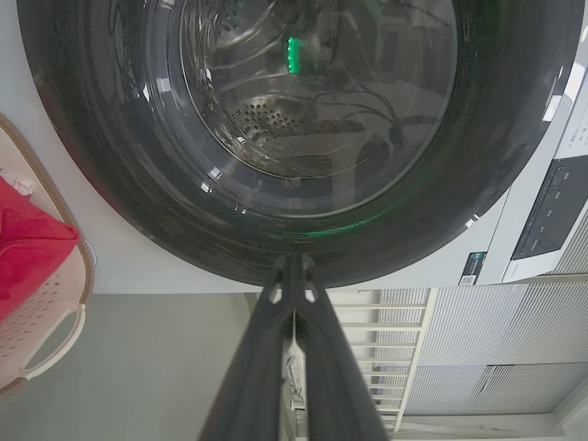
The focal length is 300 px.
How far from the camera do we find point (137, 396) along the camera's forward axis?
761 millimetres

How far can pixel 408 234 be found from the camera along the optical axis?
1.222 ft

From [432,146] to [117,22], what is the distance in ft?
1.116

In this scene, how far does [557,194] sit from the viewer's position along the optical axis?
15.30 inches

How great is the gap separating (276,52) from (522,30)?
23.6 cm

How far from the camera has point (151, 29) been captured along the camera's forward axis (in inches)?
12.07

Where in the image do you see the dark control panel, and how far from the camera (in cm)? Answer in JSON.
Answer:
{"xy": [560, 205], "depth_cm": 39.9}

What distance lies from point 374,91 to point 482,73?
4.21 inches

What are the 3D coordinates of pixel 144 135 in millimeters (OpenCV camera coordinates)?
(-165, -95, 334)

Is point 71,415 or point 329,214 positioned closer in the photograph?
point 329,214

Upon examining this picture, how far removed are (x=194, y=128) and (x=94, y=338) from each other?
0.557 m

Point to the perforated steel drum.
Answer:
[269,119]

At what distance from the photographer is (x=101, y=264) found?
1.605 ft

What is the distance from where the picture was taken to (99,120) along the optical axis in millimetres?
316

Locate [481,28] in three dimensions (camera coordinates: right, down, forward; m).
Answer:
(0.172, -0.176, 0.272)

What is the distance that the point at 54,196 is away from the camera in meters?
0.409

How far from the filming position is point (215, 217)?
1.275 ft

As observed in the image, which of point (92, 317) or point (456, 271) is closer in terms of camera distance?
point (456, 271)

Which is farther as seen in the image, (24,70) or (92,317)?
(92,317)
